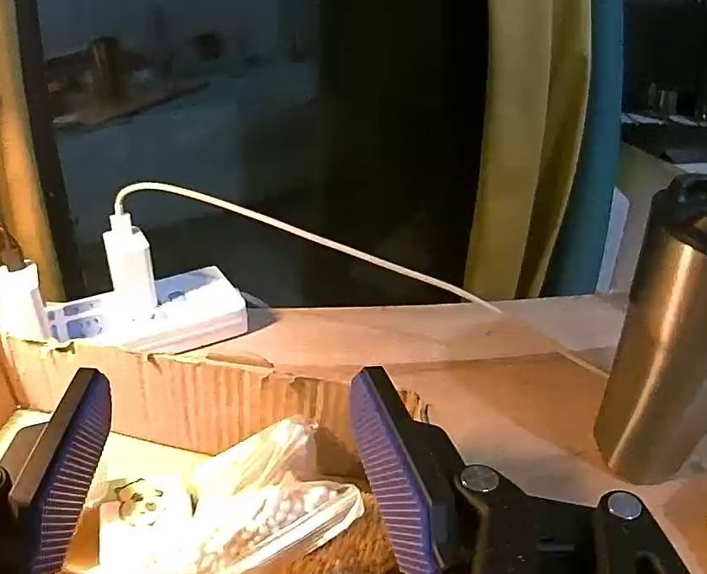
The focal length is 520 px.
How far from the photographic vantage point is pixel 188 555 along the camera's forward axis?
198 mm

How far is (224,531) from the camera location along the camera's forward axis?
195mm

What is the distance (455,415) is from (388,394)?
0.239 m

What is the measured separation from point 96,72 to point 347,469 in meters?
0.603

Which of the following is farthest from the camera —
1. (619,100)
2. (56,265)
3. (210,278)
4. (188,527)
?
(619,100)

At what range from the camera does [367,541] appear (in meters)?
0.192

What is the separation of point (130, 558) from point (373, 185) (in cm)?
75.8

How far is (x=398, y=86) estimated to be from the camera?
2.667 feet

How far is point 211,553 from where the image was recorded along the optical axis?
19.2cm

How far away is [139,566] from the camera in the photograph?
0.192 meters

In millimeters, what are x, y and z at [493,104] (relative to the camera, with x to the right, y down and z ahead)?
(227, -272, 751)

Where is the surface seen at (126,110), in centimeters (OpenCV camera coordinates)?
(-30.8, -24.5, 63.9)

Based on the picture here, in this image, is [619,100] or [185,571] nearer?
[185,571]

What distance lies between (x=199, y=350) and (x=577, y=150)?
0.716 metres

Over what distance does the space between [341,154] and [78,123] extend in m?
0.419

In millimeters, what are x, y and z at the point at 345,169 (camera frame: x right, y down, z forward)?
(-11, -193, 850)

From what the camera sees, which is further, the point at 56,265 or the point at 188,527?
the point at 56,265

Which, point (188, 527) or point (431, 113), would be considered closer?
point (188, 527)

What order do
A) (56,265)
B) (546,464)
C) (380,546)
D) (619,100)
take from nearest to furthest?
(380,546), (546,464), (56,265), (619,100)

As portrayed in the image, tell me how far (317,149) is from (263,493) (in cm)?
68.8

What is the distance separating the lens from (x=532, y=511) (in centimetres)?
7.5

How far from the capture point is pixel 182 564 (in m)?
0.196

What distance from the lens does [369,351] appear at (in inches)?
15.21
